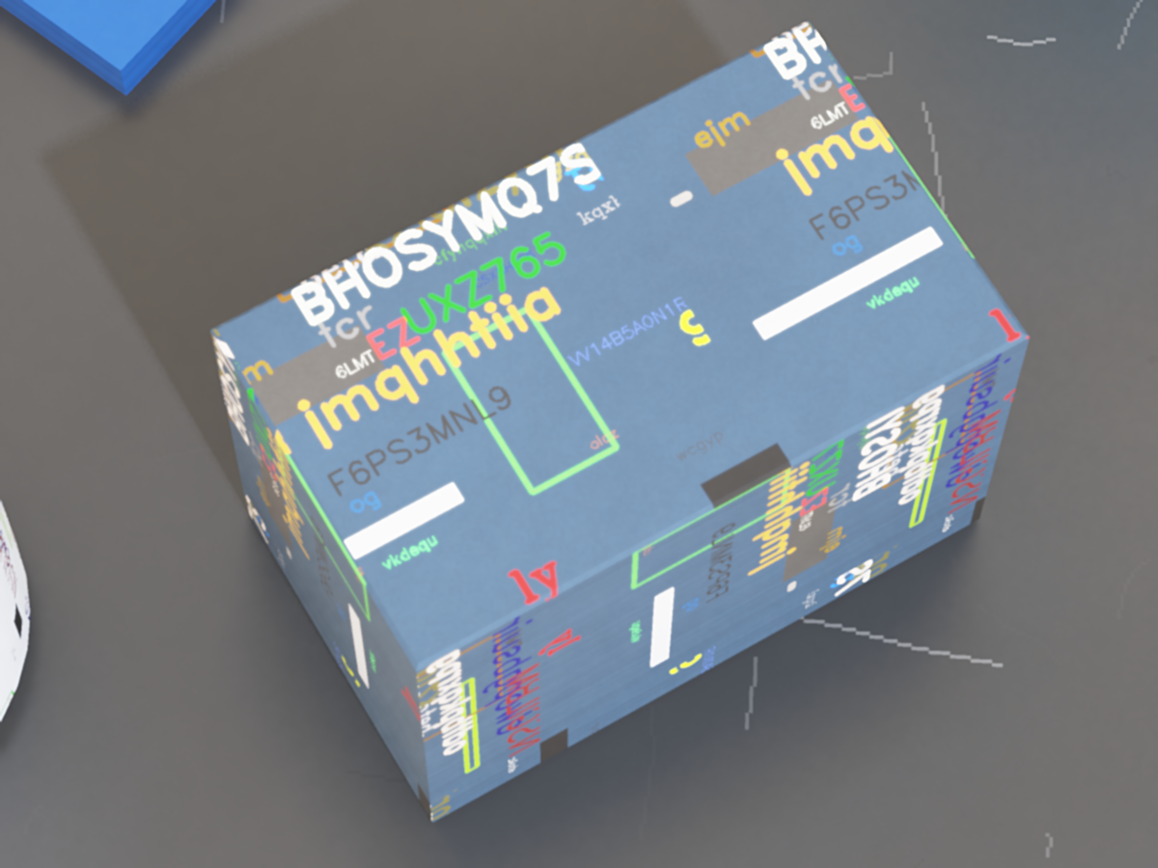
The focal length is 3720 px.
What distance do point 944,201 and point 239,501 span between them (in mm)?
142

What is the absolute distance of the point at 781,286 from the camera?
594 millimetres

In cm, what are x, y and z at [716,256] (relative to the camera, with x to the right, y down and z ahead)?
(2.2, -2.9, 59.6)

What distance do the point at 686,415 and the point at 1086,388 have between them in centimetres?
11.6

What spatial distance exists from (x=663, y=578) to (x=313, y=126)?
14.2 centimetres

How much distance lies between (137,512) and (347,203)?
7.2cm

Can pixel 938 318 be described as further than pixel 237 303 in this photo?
No

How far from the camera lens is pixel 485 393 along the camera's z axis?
23.07 inches

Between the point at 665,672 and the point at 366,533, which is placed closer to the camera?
the point at 366,533

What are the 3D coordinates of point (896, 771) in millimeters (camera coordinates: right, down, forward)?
(55, 58, 644)

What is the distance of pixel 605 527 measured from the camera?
577 mm

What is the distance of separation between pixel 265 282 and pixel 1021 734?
160 millimetres

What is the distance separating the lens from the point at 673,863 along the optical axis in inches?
25.09

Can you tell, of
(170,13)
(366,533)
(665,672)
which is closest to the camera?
(366,533)

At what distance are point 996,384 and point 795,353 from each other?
36 mm

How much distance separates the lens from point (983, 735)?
2.122ft

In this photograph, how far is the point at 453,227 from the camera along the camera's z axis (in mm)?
598

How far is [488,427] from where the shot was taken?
584 millimetres

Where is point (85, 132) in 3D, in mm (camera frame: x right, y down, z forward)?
(-92, -56, 693)

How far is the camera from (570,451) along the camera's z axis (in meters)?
0.582

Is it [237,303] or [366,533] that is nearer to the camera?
[366,533]

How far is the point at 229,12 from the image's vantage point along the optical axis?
0.703 m

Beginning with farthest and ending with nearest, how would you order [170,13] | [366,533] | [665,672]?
[170,13]
[665,672]
[366,533]
